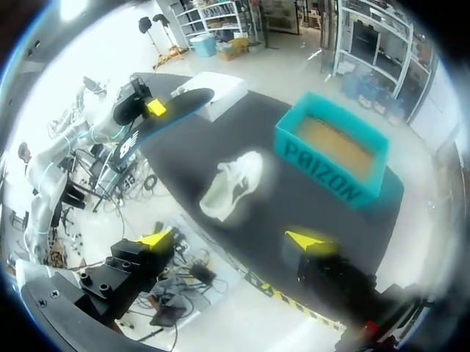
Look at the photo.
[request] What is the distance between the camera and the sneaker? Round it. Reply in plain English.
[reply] Looks like 19 inches.
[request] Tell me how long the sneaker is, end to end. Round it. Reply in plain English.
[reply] I'd guess 11 inches.
